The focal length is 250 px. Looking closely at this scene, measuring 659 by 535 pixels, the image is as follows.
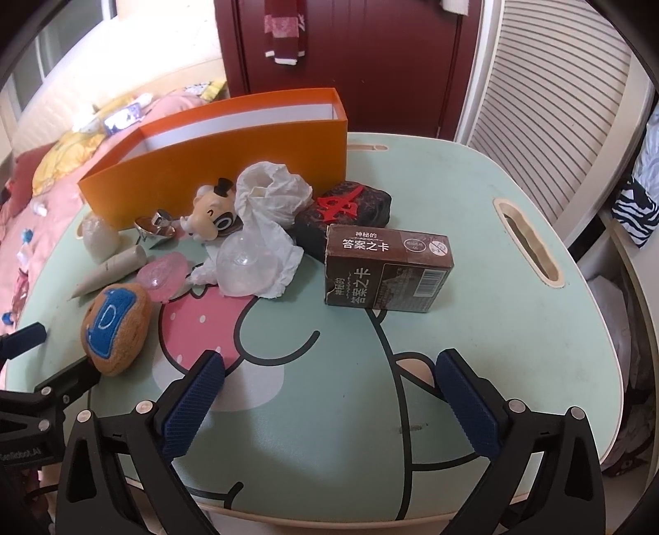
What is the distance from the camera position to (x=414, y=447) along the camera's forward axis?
8.8 cm

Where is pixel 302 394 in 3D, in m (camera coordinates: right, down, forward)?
(-0.012, 0.051, 0.105)

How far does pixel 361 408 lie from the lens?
0.332 ft

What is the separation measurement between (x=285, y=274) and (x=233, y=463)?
97mm

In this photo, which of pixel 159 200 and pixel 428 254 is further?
pixel 159 200

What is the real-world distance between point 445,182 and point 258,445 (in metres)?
0.251

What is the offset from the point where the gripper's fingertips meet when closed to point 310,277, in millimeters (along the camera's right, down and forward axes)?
(-11, -38, 15)

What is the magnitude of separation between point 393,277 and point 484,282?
0.261ft

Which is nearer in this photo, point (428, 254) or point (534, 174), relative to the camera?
point (428, 254)

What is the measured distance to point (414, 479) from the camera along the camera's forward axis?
79 mm

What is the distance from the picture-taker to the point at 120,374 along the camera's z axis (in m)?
0.104

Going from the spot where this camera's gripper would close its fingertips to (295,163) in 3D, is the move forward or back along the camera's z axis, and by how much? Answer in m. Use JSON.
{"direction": "forward", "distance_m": 0.021}

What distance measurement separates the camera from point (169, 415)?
0.198ft

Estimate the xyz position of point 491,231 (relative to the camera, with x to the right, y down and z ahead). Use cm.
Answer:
(13.1, -4.0, 17.2)

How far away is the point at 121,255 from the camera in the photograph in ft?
0.447

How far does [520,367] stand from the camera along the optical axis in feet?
0.348

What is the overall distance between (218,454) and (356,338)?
87mm

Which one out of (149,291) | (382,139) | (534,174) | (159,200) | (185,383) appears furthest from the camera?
(534,174)

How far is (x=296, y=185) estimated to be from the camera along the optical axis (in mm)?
144

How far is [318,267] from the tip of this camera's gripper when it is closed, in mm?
48

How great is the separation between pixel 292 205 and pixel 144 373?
131 millimetres

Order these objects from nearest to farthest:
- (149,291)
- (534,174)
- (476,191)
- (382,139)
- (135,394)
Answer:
(135,394) → (149,291) → (476,191) → (382,139) → (534,174)

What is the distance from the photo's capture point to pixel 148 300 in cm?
11.0

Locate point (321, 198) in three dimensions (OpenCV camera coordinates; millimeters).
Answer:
(-4, -48, 145)

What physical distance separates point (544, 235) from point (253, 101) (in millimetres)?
318

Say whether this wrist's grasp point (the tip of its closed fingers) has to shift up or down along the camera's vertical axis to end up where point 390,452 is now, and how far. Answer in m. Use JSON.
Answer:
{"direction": "down", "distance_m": 0.037}

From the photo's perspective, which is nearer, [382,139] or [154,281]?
[154,281]
